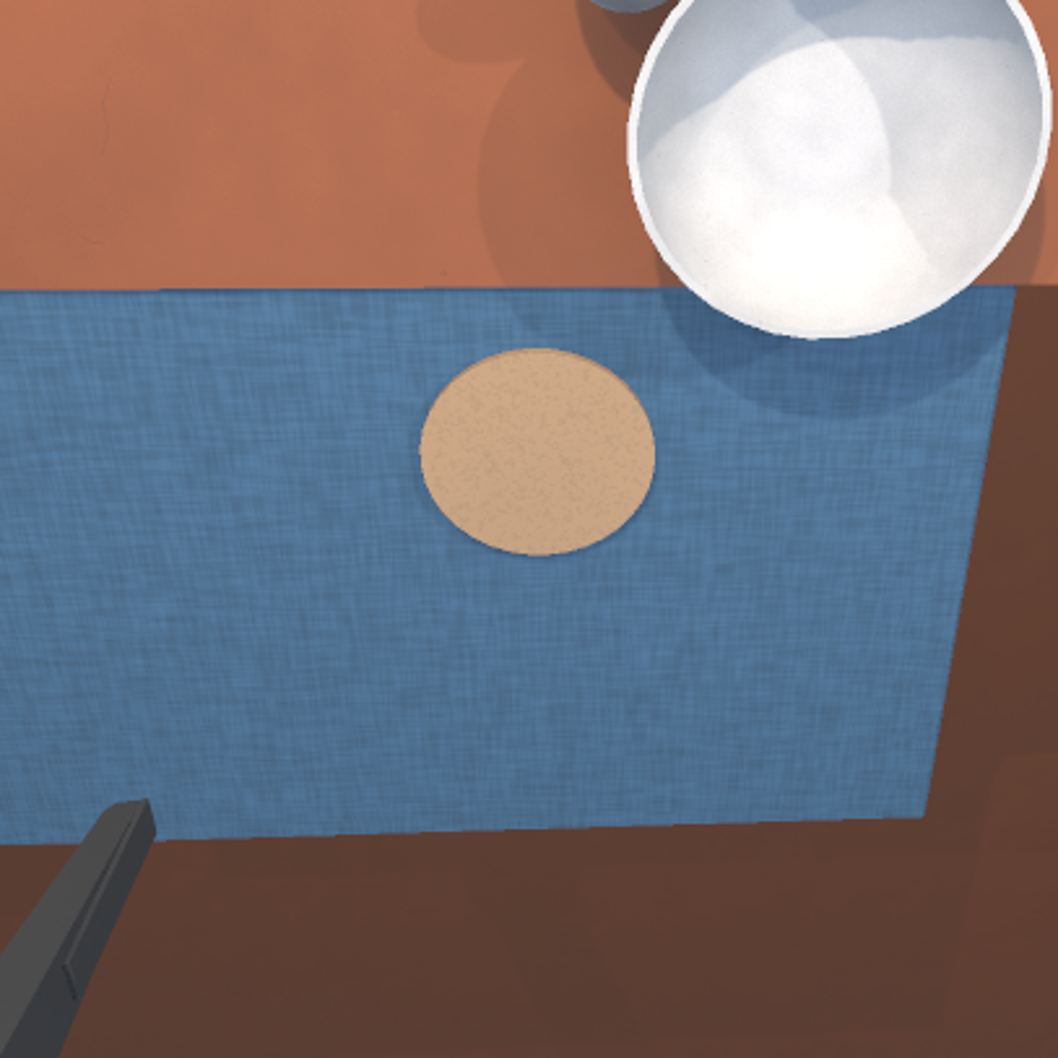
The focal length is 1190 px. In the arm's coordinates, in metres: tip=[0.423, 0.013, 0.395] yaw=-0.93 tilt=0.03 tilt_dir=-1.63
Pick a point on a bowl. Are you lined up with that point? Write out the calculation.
Bowl: pixel (840, 128)
Spot straight below the gripper: (603, 89)
Error right in the image ≈ 0.082 m
Error up in the image ≈ -0.014 m
Image right, in the arm's axes = (cos(yaw), sin(yaw)) = (cos(-0.93), sin(-0.93)) = (0.598, -0.802)
Image up, in the arm's axes = (-sin(yaw), cos(yaw)) = (0.802, 0.598)
Move = error right · image right + error up · image up = 0.082 · (0.598, -0.802) + (-0.014) · (0.802, 0.598) = (0.038, -0.074) m
New position = tip + move = (0.423, 0.013) + (0.038, -0.074) = (0.461, -0.061) m
Length of the move = √(0.038² + (-0.074)²) = 0.083 m
Lined up (within 0.02 m)? 0.083 ≥ 0.02, so no
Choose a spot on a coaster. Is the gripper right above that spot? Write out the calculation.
Coaster: pixel (536, 451)
Spot straight below the gripper: (603, 89)
Error right in the image ≈ -0.029 m
Error up in the image ≈ -0.139 m
Image right, in the arm's axes = (cos(yaw), sin(yaw)) = (cos(-0.93), sin(-0.93)) = (0.598, -0.802)
Image up, in the arm's axes = (-sin(yaw), cos(yaw)) = (0.802, 0.598)
Move = error right · image right + error up · image up = -0.029 · (0.598, -0.802) + (-0.139) · (0.802, 0.598) = (-0.129, -0.060) m
New position = tip + move = (0.423, 0.013) + (-0.129, -0.060) = (0.294, -0.047) m
Length of the move = √((-0.129)² + (-0.060)²) = 0.142 m
Lined up (within 0.02 m)? 0.142 ≥ 0.02, so no
